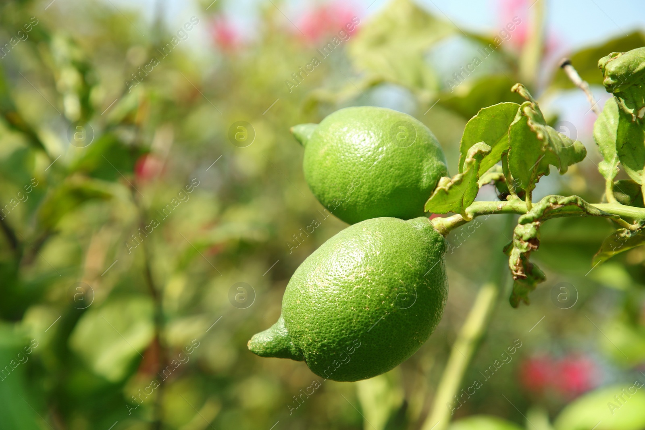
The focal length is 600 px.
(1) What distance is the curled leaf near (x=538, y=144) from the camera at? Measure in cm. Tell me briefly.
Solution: About 22.5 centimetres.
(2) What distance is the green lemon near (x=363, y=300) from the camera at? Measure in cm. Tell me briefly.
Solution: About 23.1 centimetres.
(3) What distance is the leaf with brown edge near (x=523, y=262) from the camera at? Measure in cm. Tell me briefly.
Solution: About 22.7 centimetres.
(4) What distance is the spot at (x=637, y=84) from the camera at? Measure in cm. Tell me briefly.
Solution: About 23.1 centimetres.
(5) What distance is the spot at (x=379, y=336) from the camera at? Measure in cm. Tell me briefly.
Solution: About 23.0 centimetres.
